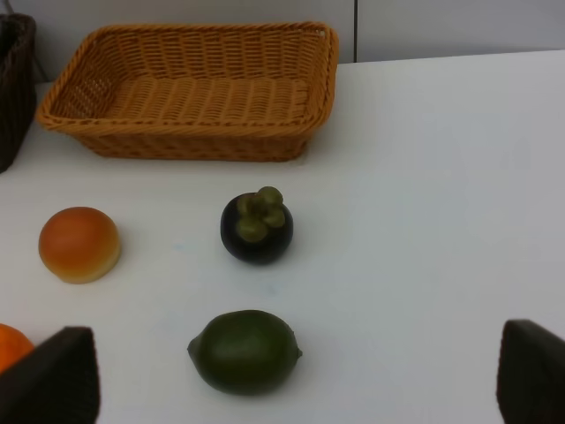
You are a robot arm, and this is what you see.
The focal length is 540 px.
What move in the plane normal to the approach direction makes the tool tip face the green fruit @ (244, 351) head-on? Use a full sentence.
The end effector points straight at the green fruit @ (244, 351) after shifting 2.3 centimeters left and 15.1 centimeters down.
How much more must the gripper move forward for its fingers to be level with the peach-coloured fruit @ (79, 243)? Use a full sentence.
Along where the gripper points, the separation between its tips and the peach-coloured fruit @ (79, 243) is 30.9 centimeters.
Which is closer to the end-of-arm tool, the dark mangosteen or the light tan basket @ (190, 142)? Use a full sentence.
For the dark mangosteen versus the light tan basket, the item nearer the tool tip is the dark mangosteen.
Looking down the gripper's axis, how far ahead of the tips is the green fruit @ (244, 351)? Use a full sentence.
The gripper's remaining advance to be level with the green fruit @ (244, 351) is 20.0 centimeters.
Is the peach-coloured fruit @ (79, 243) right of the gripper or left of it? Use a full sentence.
Horizontally, the peach-coloured fruit @ (79, 243) is offset from the gripper to the left.
